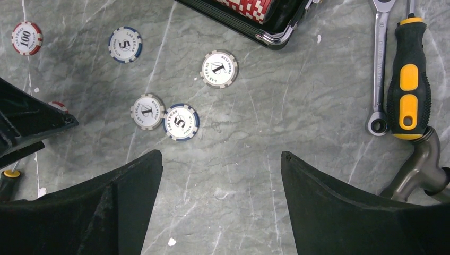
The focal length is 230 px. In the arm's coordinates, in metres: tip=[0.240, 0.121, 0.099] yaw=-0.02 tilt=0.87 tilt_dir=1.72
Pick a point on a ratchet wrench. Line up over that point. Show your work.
Ratchet wrench: at (377, 127)
Spot straight below the gripper: (241, 143)
Gap right in the picture: about 0.130 m
Gap up in the picture: about 0.017 m
Picture right, in the arm's axes = (cos(yaw), sin(yaw)) = (cos(-0.02), sin(-0.02)) = (1.000, -0.020)
Picture up, in the arm's axes = (-sin(yaw), cos(yaw)) = (0.020, 1.000)
Move = gap right * picture right + gap up * picture up = 0.130 * (1.000, -0.020) + 0.017 * (0.020, 1.000) = (0.130, 0.014) m
New position = tip + move = (0.240, 0.121) + (0.130, 0.014) = (0.370, 0.135) m
Length of the move = sqrt(0.130^2 + 0.014^2) = 0.131 m
Lined up before moving (within 0.02 m)? 0.131 >= 0.02, so no
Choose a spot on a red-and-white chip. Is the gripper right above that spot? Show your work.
Red-and-white chip: at (27, 34)
Spot straight below the gripper: (241, 143)
Gap right in the picture: about -0.260 m
Gap up in the picture: about 0.128 m
Picture right, in the arm's axes = (cos(yaw), sin(yaw)) = (cos(-0.02), sin(-0.02)) = (1.000, -0.020)
Picture up, in the arm's axes = (-sin(yaw), cos(yaw)) = (0.020, 1.000)
Move = gap right * picture right + gap up * picture up = -0.260 * (1.000, -0.020) + 0.128 * (0.020, 1.000) = (-0.257, 0.133) m
New position = tip + move = (0.240, 0.121) + (-0.257, 0.133) = (-0.017, 0.254) m
Length of the move = sqrt((-0.257)^2 + 0.133^2) = 0.289 m
Lined up (within 0.02 m)? 0.289 >= 0.02, so no
